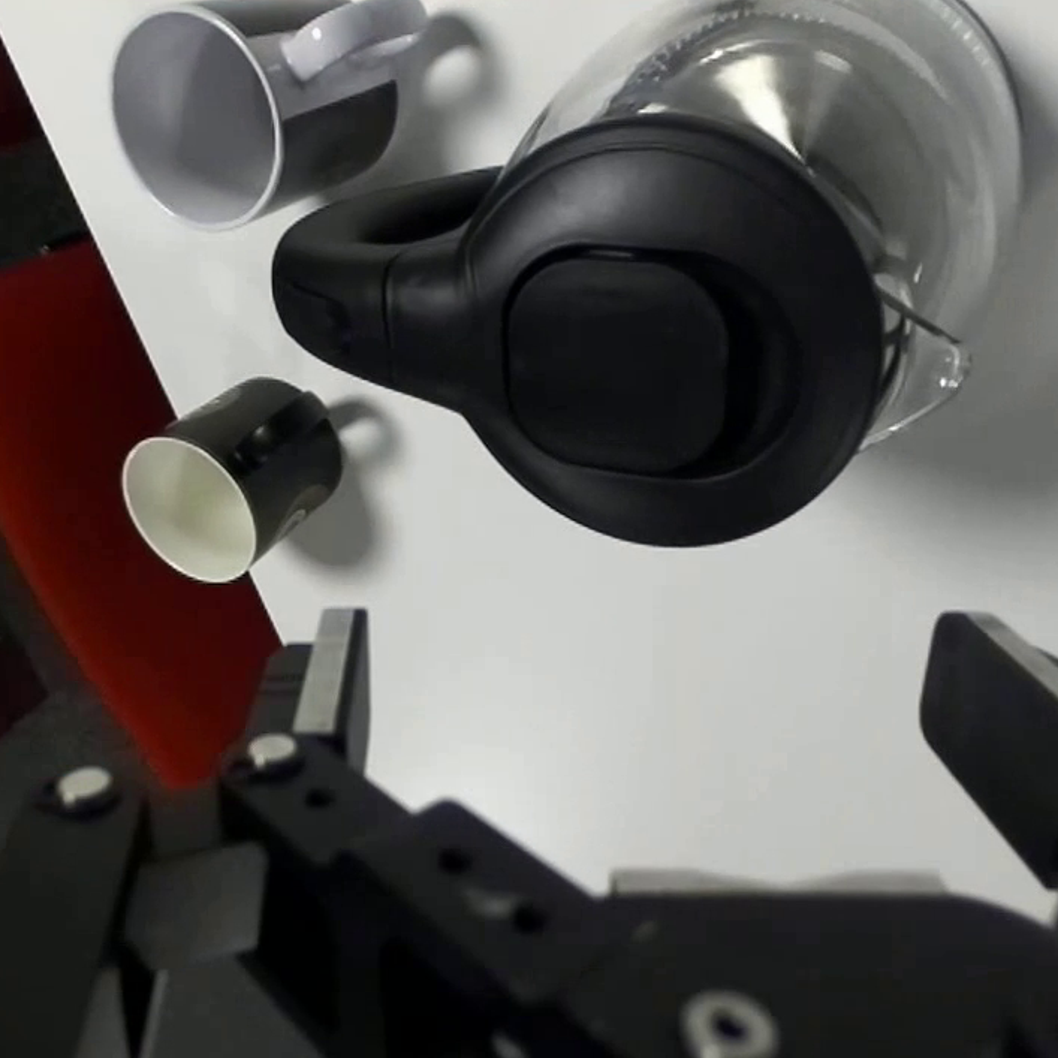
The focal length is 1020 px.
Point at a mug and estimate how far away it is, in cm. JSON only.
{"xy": [312, 41], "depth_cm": 39.4}
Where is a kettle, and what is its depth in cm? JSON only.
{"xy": [677, 298], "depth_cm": 23.2}
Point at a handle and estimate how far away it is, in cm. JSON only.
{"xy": [371, 283], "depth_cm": 27.9}
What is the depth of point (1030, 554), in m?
0.447
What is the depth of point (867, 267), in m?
0.225
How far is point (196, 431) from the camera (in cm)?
53.7
